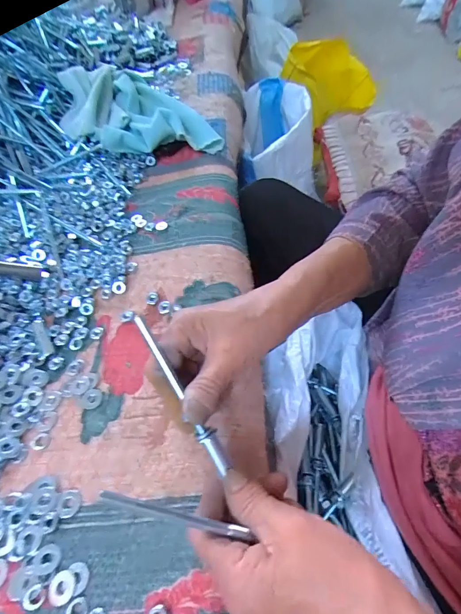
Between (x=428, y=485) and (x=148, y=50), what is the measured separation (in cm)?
83.2

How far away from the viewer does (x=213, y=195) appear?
0.458 m

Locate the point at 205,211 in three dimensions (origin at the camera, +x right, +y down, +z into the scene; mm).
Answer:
(-31, -122, 441)

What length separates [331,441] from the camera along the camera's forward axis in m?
0.415

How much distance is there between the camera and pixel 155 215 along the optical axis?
451 millimetres

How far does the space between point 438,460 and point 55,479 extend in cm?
29.5

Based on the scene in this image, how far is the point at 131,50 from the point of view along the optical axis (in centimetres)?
68.1

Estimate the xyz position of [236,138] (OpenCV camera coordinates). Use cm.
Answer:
(1.1, -28.3, 57.9)

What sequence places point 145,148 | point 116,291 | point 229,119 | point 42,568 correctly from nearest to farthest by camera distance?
point 42,568
point 116,291
point 145,148
point 229,119

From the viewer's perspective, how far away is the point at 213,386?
0.752 ft

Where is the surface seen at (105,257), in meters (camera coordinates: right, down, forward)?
(-0.149, -0.059, 0.410)

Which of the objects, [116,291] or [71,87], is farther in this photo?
[71,87]

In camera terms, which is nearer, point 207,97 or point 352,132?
point 207,97

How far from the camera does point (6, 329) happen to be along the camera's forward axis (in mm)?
353

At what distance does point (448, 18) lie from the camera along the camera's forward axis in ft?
6.191

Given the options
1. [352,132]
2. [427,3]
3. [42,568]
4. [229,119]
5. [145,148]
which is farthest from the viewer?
[427,3]

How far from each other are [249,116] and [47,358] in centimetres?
75.4

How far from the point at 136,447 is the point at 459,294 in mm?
271

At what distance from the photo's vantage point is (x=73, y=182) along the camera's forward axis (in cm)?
47.1

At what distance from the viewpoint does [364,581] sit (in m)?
0.173

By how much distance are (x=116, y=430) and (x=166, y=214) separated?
27.1 cm

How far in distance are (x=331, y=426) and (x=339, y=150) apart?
27.85 inches

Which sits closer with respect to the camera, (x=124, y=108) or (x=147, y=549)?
(x=147, y=549)
